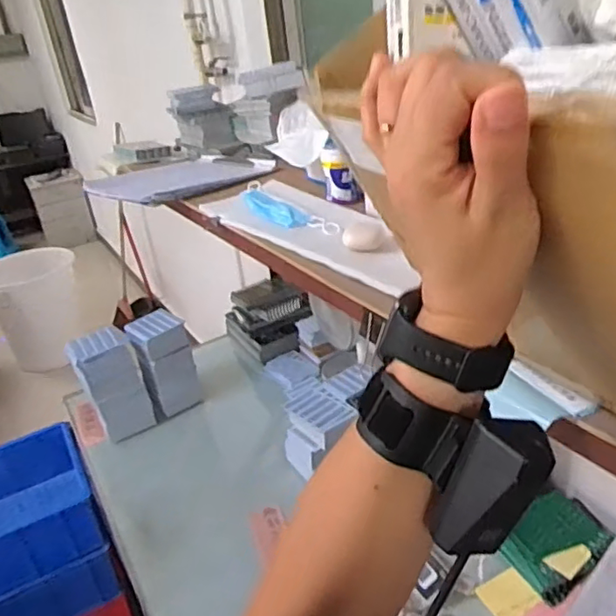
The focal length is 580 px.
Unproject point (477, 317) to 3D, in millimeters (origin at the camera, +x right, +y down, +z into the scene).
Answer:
(76, 4, 261)

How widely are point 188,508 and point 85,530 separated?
36.6cm

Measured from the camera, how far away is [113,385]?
1395mm

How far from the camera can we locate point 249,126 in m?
1.246

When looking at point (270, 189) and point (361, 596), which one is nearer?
point (361, 596)

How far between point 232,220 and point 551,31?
0.575 m

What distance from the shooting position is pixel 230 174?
3.766 ft

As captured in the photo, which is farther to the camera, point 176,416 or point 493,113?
point 176,416

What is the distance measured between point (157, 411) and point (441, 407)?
4.204ft

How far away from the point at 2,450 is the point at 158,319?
21.69 inches

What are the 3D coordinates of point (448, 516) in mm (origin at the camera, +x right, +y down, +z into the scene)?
(65, 97, 271)

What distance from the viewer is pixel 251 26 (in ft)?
5.324

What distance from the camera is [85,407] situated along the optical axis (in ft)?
4.986

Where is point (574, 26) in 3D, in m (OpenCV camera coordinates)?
(0.151, -0.160, 0.332)

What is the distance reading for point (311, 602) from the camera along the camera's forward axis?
0.294 m

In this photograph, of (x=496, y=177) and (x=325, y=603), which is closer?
(x=496, y=177)

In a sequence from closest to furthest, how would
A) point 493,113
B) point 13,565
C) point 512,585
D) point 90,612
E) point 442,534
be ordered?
point 493,113 → point 442,534 → point 512,585 → point 13,565 → point 90,612

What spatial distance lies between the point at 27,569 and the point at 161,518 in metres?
0.403

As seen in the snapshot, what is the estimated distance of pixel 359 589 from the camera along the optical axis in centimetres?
29.6

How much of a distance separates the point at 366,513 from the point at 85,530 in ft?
4.149

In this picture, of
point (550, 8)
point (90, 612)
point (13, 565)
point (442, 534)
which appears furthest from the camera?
point (90, 612)

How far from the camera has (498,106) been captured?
19.7 cm

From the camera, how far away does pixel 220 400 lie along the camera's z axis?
1.529 meters
